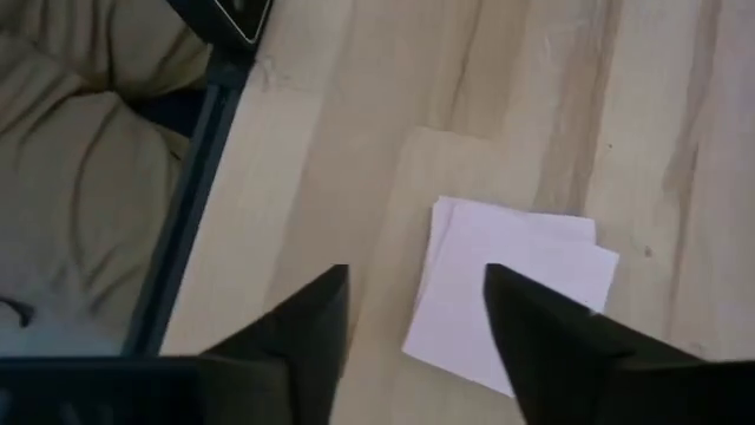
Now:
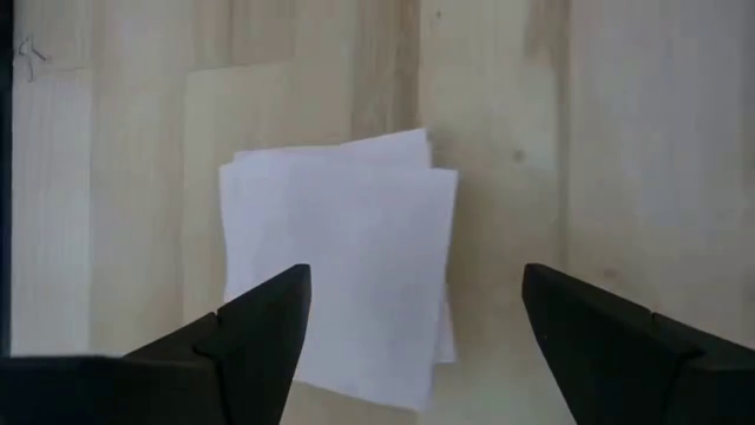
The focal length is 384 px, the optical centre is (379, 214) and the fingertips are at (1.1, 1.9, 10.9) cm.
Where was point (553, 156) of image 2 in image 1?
[671, 260]
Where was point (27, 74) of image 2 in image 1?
[261, 85]
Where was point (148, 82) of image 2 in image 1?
[372, 121]
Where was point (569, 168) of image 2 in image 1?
[679, 269]
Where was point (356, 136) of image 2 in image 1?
[538, 209]
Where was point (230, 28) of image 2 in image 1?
[453, 105]
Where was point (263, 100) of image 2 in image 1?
[470, 164]
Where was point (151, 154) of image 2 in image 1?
[363, 176]
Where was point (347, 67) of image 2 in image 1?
[539, 160]
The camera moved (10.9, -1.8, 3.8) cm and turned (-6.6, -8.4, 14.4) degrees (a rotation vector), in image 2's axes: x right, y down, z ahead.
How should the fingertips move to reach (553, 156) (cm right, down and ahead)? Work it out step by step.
In image 1: (671, 260)
Lens distortion: small
With the camera's turn undone = (671, 260) rotated by (6.6, 8.4, -14.4) degrees = (770, 127)
Disparity in x = 770 - 553 = 217 px
Pixels from centre = 770 - 379 = 391 px
Depth = (focal length * move right - pixels from centre * move ahead) / disparity = (384 * 10.9 - 391 * 3.8) / 217 = (4185.6 - 1485.8) / 217 = 2699.8 / 217 = 12.4 cm
Right of the camera = (x - centre x) * depth / focal length = (553 - 379) * 12.4 / 384 = 5.6 cm
Down from the camera = (y - centre y) * depth / focal length = (156 - 214) * 12.4 / 384 = -1.9 cm
Offset = (right, down, depth) - fingertips = (5.6, -1.9, 12.4) - (1.1, 1.9, 10.9) = (4.5, -3.8, 1.5) cm
Would the fingertips close on that exact spot? no
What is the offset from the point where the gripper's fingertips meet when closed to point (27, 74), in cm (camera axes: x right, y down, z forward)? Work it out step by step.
In image 1: (261, 85)
Lens distortion: small
With the camera's turn undone = (261, 85) rotated by (6.6, 8.4, -14.4) degrees = (283, 67)
Disparity in x = 283 - 27 = 256 px
Pixels from centre = 283 - 379 = -96 px
Depth = (focal length * move right - pixels from centre * move ahead) / disparity = (384 * 10.9 - (-96) * 3.8) / 256 = (4185.6 - (-364.8)) / 256 = 4550.4 / 256 = 17.8 cm
Right of the camera ~ -16.5 cm
Down from the camera ~ -6.5 cm
Offset = (right, down, depth) - fingertips = (-16.5, -6.5, 17.8) - (1.1, 1.9, 10.9) = (-17.6, -8.4, 6.9) cm
Would the fingertips close on that exact spot? no
